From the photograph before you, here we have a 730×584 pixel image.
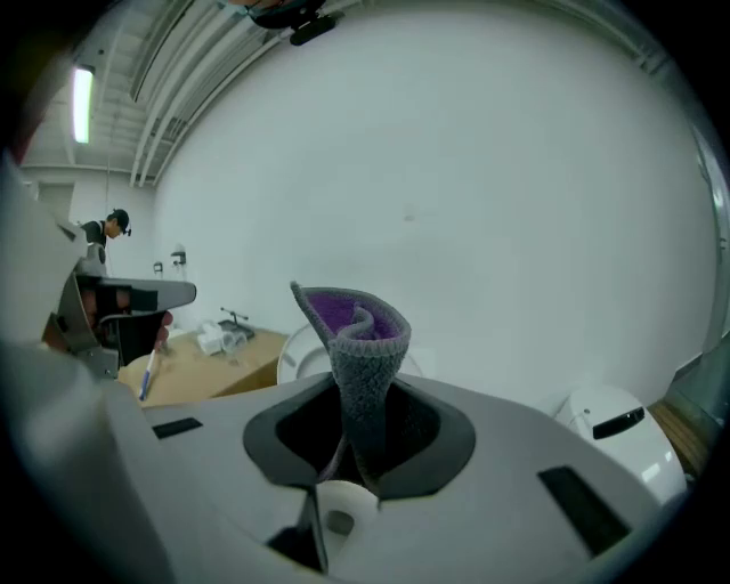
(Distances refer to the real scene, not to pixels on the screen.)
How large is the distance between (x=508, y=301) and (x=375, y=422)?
0.47 m

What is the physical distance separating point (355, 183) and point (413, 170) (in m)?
0.18

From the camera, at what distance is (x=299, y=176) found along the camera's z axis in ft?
1.80

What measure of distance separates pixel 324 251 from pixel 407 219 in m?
0.28

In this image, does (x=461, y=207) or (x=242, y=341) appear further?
(x=242, y=341)

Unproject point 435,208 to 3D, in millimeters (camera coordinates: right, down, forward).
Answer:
(186, -214, 415)

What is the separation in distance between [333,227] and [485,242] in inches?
17.22

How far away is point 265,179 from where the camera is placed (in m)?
0.61

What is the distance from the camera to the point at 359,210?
1.596 ft

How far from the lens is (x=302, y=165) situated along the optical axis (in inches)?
21.28

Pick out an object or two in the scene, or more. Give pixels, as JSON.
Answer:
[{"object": "cloth", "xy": [355, 331]}]

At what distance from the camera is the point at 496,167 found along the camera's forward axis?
339 millimetres

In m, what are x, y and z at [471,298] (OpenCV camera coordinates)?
(0.279, 0.026, 0.408)

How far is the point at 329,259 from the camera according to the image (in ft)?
1.76

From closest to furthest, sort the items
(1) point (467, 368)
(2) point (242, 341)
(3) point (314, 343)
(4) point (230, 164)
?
1. (3) point (314, 343)
2. (1) point (467, 368)
3. (2) point (242, 341)
4. (4) point (230, 164)

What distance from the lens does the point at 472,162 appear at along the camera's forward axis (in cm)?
36.0

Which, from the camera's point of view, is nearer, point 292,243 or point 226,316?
point 292,243

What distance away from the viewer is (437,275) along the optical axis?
433 millimetres
